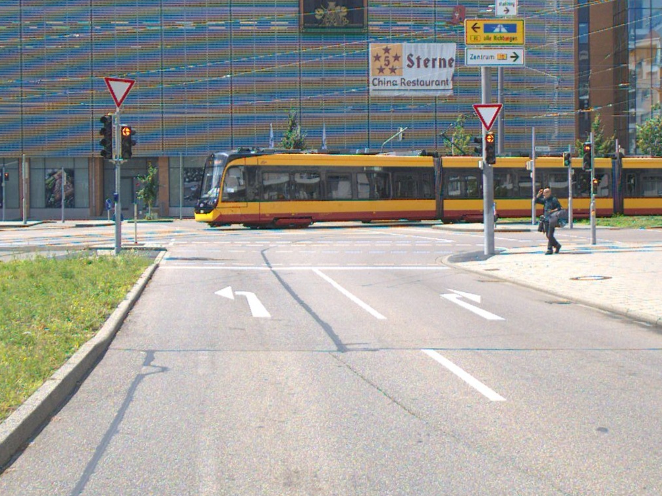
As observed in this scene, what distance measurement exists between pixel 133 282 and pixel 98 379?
29.4 ft

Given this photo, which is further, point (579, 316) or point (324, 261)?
point (324, 261)

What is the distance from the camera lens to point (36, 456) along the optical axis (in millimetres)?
6389

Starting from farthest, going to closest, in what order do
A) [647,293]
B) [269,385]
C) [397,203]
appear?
[397,203]
[647,293]
[269,385]

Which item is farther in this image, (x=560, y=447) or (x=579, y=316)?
(x=579, y=316)

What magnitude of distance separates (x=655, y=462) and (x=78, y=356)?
5257 mm

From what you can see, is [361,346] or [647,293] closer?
[361,346]

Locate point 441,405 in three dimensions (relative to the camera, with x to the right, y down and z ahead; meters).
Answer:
(0.85, 1.15, 8.18)

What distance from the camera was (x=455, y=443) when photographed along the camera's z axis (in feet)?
22.6

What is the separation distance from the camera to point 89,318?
12.5 metres

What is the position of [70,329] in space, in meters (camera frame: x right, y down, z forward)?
(-2.82, 0.84, 11.51)

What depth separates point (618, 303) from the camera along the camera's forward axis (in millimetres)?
15965

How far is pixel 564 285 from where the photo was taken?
1890 cm

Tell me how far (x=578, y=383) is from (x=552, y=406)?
4.07ft

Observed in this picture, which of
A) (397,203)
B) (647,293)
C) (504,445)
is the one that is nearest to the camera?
(504,445)

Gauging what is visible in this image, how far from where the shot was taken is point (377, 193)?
52128 millimetres

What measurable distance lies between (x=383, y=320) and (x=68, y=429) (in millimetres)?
7310

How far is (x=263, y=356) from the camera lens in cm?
1073

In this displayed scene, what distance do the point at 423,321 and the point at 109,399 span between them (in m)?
6.40

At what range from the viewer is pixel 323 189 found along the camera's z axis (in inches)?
1978

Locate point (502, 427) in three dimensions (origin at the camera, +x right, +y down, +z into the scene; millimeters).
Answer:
(1184, 1181, 7390)

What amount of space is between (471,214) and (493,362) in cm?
4494

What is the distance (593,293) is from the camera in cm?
1754
